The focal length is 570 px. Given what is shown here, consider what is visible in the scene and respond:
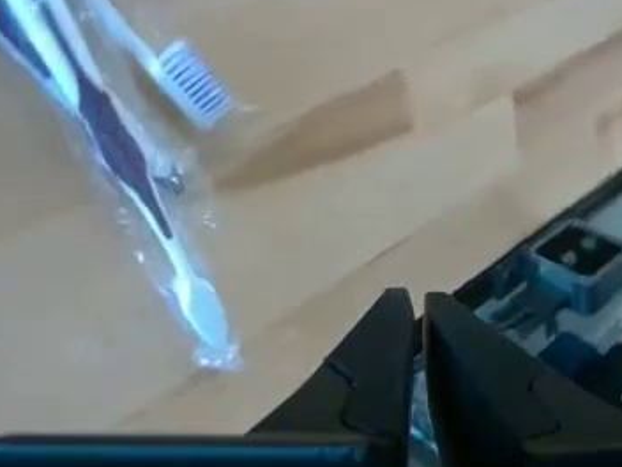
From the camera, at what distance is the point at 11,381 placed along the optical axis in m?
0.214

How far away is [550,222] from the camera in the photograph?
0.354 metres

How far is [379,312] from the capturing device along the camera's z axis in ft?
0.302

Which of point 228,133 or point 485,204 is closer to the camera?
point 228,133

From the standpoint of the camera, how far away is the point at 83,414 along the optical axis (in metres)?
0.233

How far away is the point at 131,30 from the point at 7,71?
0.039m

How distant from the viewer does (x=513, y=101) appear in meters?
0.304

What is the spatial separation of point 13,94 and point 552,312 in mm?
279

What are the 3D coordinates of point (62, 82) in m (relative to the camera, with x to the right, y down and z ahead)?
(-0.079, -0.049, 0.190)

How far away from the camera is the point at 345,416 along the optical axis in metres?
0.061

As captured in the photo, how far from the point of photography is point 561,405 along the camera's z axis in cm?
6.1

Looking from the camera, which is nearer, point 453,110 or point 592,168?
point 453,110

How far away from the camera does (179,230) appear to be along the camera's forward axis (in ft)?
0.748

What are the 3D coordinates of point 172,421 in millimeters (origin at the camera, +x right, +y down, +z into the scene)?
(-59, 81, 256)

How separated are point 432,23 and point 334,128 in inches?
2.71

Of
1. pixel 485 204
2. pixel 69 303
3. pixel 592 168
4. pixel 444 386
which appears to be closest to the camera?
pixel 444 386

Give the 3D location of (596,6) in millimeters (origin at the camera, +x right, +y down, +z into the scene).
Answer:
(166, -132, 315)

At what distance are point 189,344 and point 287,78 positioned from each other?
0.384ft

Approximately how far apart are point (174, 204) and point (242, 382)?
94 mm

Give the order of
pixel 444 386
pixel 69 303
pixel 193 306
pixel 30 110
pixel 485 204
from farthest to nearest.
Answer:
1. pixel 485 204
2. pixel 193 306
3. pixel 69 303
4. pixel 30 110
5. pixel 444 386

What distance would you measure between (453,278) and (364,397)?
0.270 m

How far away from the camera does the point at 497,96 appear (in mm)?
296

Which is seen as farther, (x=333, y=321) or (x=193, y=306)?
(x=333, y=321)
